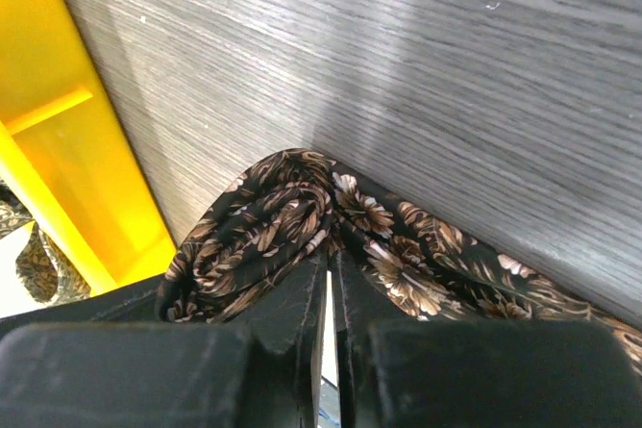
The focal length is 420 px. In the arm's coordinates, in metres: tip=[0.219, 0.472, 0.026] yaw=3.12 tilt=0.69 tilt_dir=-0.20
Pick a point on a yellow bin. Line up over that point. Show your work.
Yellow bin: pixel (19, 91)
Going straight down, the gripper lands at: (346, 235)
Error right in the image ~ -0.146 m
Error up in the image ~ 0.028 m
Image right, in the arm's axes = (cos(yaw), sin(yaw)) = (cos(3.12), sin(3.12)) = (-1.000, 0.022)
Image up, in the arm's axes = (-sin(yaw), cos(yaw)) = (-0.022, -1.000)
Move = error right * image right + error up * image up = -0.146 * (-1.000, 0.022) + 0.028 * (-0.022, -1.000) = (0.145, -0.031) m
Target = tip + move = (0.219, 0.472) + (0.145, -0.031) = (0.364, 0.441) m
Distance to move = sqrt(0.145**2 + (-0.031)**2) = 0.148 m
Lined up before moving (within 0.02 m)? 0.148 >= 0.02, so no
